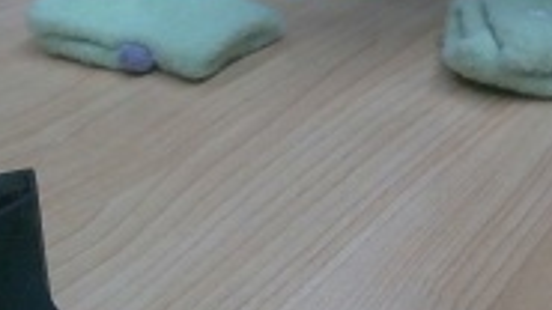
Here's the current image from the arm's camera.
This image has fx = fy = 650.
<question>Pixel (x=362, y=248) nearer to the lens than pixel (x=150, y=70)? Format: JSON</question>
<answer>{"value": true}</answer>
<question>Please determine how far apart pixel (x=505, y=10) and pixel (x=362, y=248) are. Give it in cm. No need to be exact. Format: JSON</question>
<answer>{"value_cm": 13}</answer>
<question>What distance separates pixel (x=192, y=165) from the camera? Give it in cm. No need to be exact. Format: JSON</question>
<answer>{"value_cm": 23}</answer>
<question>which is nearer, pixel (x=129, y=73) or pixel (x=440, y=168)
Format: JSON</question>
<answer>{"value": "pixel (x=440, y=168)"}</answer>
<question>How far is pixel (x=505, y=10) from me, looking through this camera? Give it in cm. No need to be exact. Format: JSON</question>
<answer>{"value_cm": 26}</answer>
